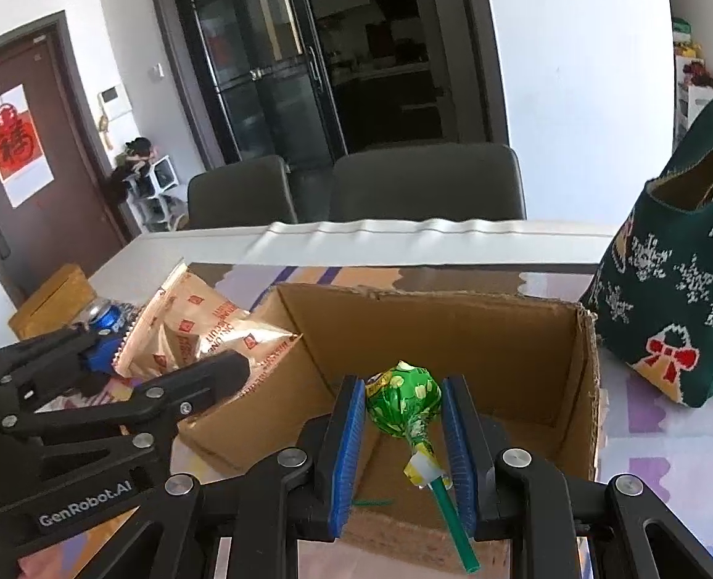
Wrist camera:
Looking through the camera, the point at (671, 295) is about 0.22 meters away.
The segment joining the point at (594, 280) and the point at (612, 195) has a length of 1.09 meters.
The actual distance between the point at (118, 44) and the point at (380, 21) is close to 2.32 meters.
From where the picture was taken, the point at (380, 21) is about 2.87 meters away.
The distance of the point at (671, 295) from the point at (87, 238) is about 2.66 meters.
Seen from the camera, the point at (118, 44) lies at a depth of 1.60 meters.
The picture puts the point at (612, 195) at a depth of 1.11 meters.
The distance from the camera to the point at (594, 280) is 0.32 meters.
